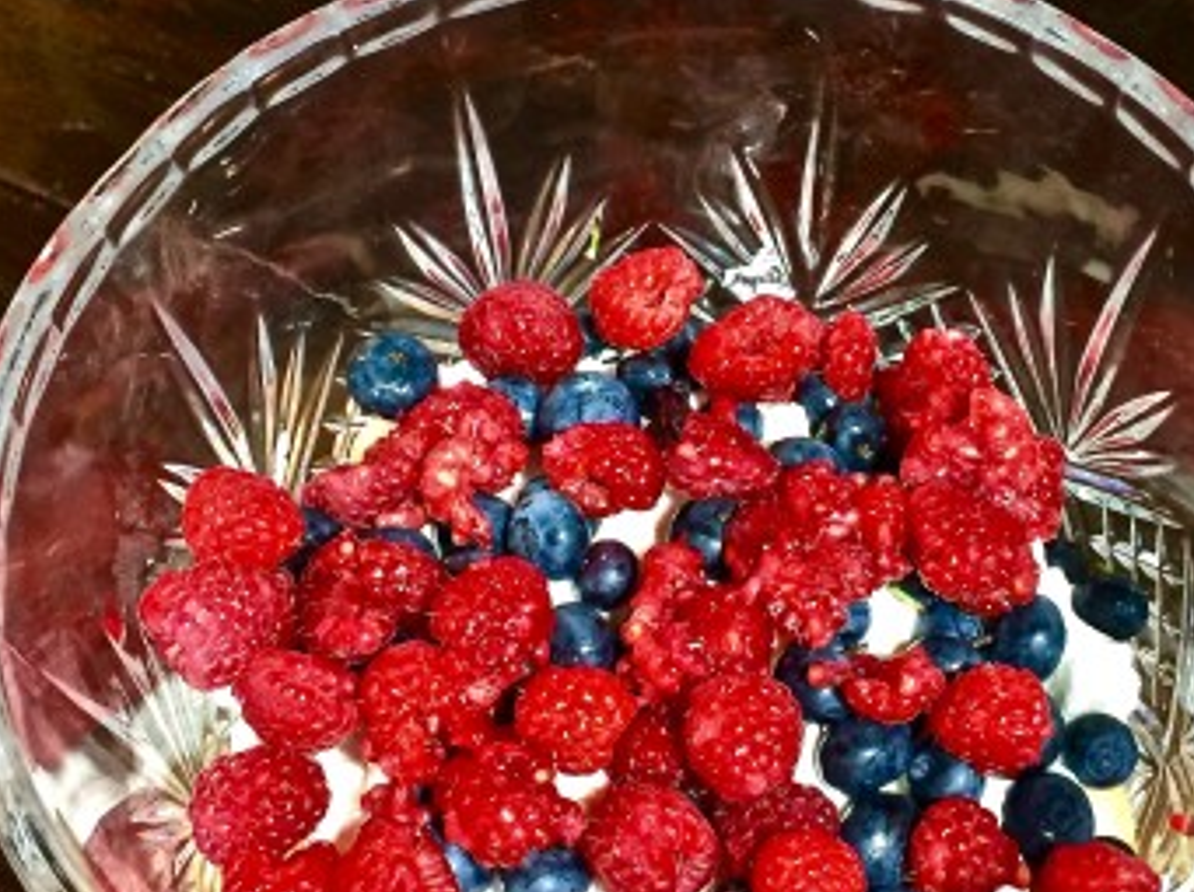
Along the viewing direction, how far away is the fruit dessert at (667,722), in millimetres? No need to be exact. Answer in a sentence.
As far as I can tell, the fruit dessert at (667,722) is 452 mm from the camera.

